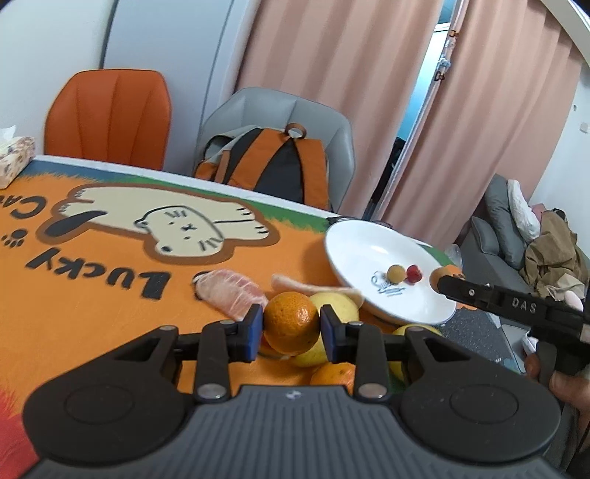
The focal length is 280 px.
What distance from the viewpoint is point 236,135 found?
0.727m

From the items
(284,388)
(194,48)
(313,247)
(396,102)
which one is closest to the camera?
(284,388)

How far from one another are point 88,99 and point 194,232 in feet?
2.681

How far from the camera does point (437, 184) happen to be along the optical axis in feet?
5.163

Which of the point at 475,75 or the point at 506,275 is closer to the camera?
the point at 475,75

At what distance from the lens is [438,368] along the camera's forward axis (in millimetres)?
64

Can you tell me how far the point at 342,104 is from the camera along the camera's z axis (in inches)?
52.75

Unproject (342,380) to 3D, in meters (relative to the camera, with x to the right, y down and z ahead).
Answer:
(0.039, 0.105, 0.194)

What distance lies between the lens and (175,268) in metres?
0.284

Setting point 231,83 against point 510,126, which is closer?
point 231,83

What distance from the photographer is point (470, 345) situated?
318 millimetres

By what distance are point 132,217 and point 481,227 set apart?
6.748 ft

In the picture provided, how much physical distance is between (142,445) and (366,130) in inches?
63.17

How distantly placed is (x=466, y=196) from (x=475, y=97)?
714mm

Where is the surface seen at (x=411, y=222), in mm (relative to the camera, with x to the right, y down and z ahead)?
(809, -162, 1745)

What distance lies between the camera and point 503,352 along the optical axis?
321mm

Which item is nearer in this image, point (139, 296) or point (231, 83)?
point (139, 296)

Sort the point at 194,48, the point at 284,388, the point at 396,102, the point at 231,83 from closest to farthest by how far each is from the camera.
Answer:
the point at 284,388, the point at 194,48, the point at 231,83, the point at 396,102

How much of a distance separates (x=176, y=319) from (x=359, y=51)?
1.504 metres

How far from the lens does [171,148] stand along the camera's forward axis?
0.948 m

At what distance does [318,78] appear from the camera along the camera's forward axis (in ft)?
4.078

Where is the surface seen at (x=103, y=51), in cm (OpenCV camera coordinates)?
(-75.2, -77.4, 68.0)

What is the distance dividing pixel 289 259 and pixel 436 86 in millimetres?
1495
